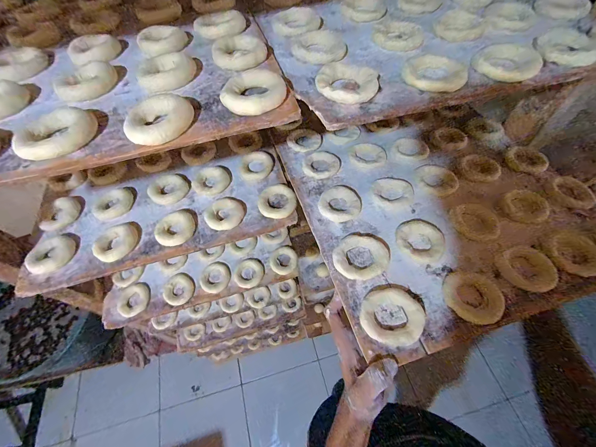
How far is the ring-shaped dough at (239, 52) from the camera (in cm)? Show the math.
Endpoints: (212, 58), (267, 47)
True size ≈ 6.5 cm
Size in pixels = √((267 − 212)² + (58 − 47)²) = 56 px
Focal length ≈ 270 px
Depth = focal length × true size ÷ size in pixels = 270 × 6.5 ÷ 56 = 31.3 cm
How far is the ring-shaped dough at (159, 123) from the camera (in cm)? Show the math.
Endpoints: (126, 137), (192, 104)
True size ≈ 6.9 cm
Size in pixels = √((192 − 126)² + (137 − 104)²) = 74 px
Depth = focal length × true size ÷ size in pixels = 270 × 6.9 ÷ 74 = 25.2 cm
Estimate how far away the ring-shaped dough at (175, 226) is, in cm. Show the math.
Endpoints: (154, 228), (196, 228)
True size ≈ 6.5 cm
Size in pixels = 196 − 154 = 42 px
Depth = focal length × true size ÷ size in pixels = 270 × 6.5 ÷ 42 = 41.8 cm
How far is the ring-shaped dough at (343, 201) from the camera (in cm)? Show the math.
Endpoints: (317, 204), (361, 204)
True size ≈ 6.5 cm
Size in pixels = 361 − 317 = 44 px
Depth = focal length × true size ÷ size in pixels = 270 × 6.5 ÷ 44 = 39.9 cm
